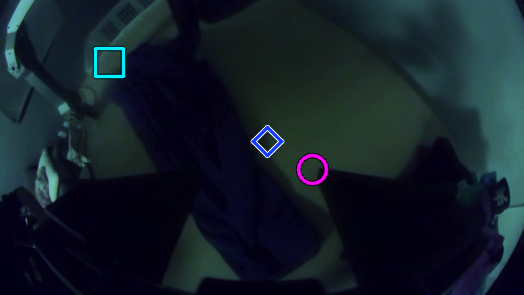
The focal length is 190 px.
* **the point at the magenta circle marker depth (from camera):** 30.8 cm
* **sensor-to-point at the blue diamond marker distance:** 33.3 cm
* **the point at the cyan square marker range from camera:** 47.9 cm
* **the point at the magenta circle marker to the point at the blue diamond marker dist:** 9.4 cm
